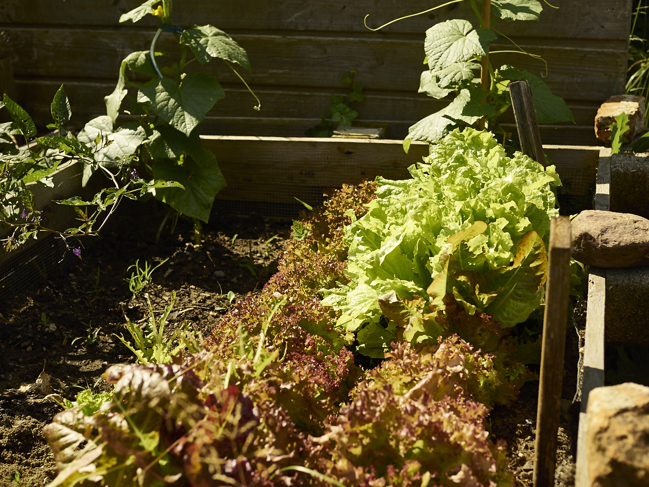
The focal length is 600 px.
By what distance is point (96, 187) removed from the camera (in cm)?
340

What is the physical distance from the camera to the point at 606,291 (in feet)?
7.46

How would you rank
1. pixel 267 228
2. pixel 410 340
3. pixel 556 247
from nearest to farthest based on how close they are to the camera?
1. pixel 556 247
2. pixel 410 340
3. pixel 267 228

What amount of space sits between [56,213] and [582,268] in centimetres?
252

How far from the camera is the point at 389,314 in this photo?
197cm

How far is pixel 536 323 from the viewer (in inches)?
92.9

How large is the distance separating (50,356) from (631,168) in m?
2.81

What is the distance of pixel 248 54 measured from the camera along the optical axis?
12.6ft

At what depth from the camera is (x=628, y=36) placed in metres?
3.48

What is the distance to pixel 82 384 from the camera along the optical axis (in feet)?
7.43

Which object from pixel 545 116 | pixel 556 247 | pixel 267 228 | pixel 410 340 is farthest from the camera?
pixel 267 228

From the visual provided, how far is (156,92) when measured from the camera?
2.89 meters

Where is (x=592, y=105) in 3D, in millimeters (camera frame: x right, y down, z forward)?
(1636, -840, 3639)

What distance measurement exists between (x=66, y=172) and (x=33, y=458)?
1.65 m

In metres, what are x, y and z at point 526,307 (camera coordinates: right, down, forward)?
(0.65, 0.21, 1.93)

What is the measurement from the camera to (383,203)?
98.0 inches

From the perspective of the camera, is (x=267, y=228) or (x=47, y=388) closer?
(x=47, y=388)

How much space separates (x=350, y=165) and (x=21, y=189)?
172cm

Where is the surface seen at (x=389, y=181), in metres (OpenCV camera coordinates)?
(0.30, -0.28, 2.71)

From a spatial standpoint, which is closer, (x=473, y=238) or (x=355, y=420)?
(x=355, y=420)

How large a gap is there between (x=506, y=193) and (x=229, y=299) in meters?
1.31

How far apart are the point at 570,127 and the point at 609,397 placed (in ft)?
9.12

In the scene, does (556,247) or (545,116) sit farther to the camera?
(545,116)
